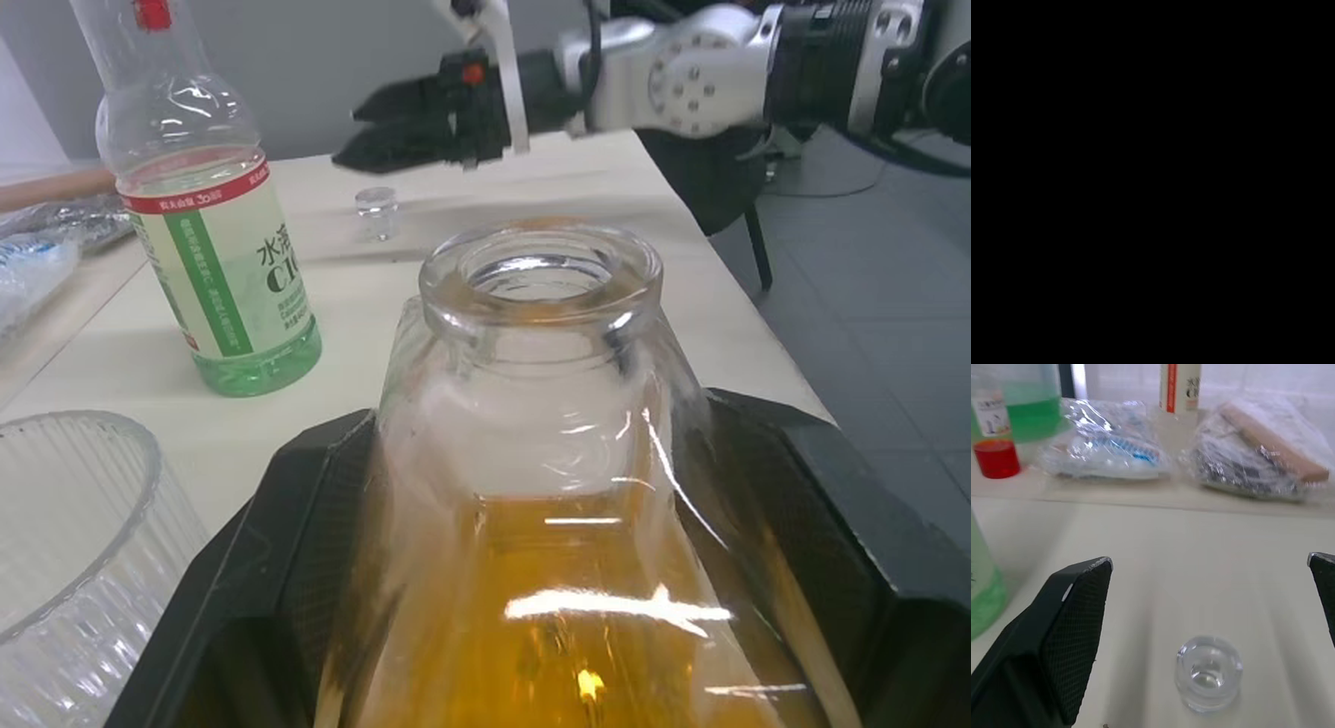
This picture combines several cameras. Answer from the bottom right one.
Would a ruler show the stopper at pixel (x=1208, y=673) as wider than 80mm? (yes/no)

no

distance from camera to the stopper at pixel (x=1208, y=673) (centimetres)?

It's roughly 14.7cm from the lens.

